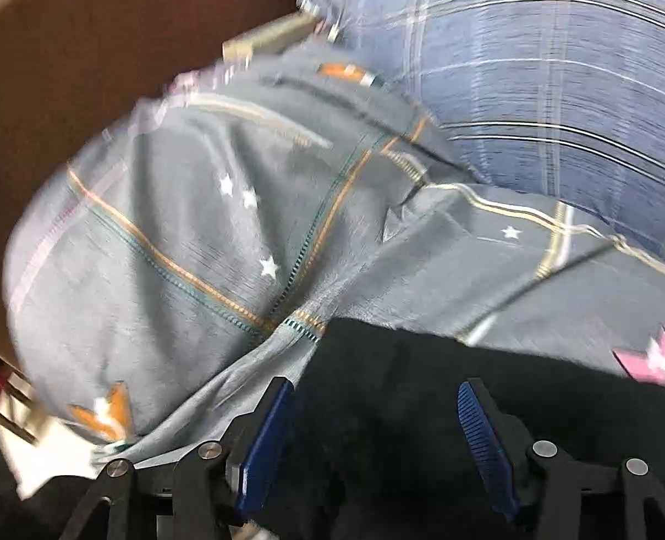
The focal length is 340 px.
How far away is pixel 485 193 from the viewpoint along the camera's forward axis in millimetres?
326

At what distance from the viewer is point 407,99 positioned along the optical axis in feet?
1.184

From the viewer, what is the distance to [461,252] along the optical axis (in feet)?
0.880

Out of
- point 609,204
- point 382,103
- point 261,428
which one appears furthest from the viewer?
point 382,103

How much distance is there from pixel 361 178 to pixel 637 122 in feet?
0.926

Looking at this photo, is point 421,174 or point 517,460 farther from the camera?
point 421,174

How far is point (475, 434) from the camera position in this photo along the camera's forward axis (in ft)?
0.286

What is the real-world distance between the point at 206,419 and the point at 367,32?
45.2 centimetres

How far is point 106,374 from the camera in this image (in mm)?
211

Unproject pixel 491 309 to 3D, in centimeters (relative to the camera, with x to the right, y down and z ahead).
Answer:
(11.4, 2.7, 22.4)

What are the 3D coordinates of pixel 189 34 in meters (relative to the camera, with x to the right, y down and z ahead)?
(-0.222, -0.349, 0.381)

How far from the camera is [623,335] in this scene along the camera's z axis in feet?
0.570

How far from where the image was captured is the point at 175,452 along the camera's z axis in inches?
8.01

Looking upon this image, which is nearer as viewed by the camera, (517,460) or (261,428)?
(517,460)

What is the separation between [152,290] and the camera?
240 mm

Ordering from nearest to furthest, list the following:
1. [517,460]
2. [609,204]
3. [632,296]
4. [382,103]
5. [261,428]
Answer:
[517,460]
[261,428]
[632,296]
[609,204]
[382,103]

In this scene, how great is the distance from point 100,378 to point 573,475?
0.285 m

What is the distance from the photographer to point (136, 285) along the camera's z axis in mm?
234

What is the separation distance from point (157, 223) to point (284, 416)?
223 mm

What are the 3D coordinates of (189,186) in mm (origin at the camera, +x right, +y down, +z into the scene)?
(-127, -74, 275)

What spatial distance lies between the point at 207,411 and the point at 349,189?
23.1 centimetres

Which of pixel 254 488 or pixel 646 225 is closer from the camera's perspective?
pixel 254 488

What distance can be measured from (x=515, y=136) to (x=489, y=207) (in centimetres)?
8.6
